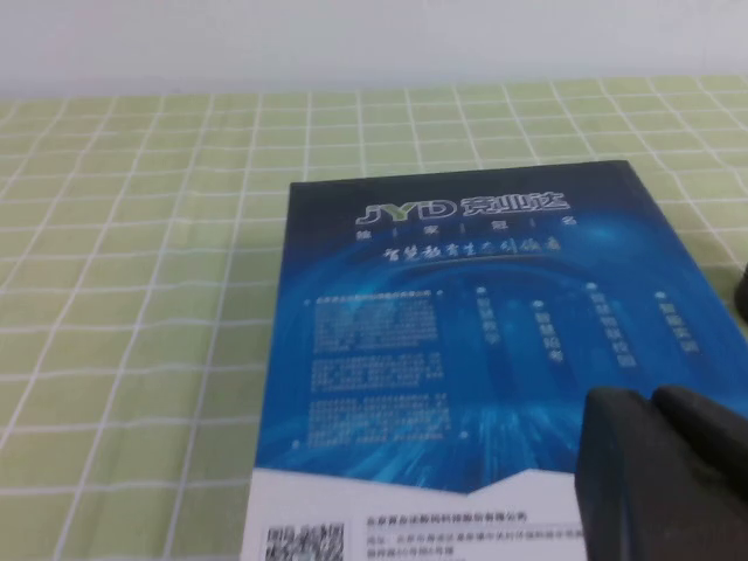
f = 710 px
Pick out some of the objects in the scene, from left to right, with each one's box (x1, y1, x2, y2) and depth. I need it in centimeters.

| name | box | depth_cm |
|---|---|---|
| blue brochure | [243, 161, 748, 561] | 32.3 |
| black object | [734, 266, 748, 323] | 42.8 |

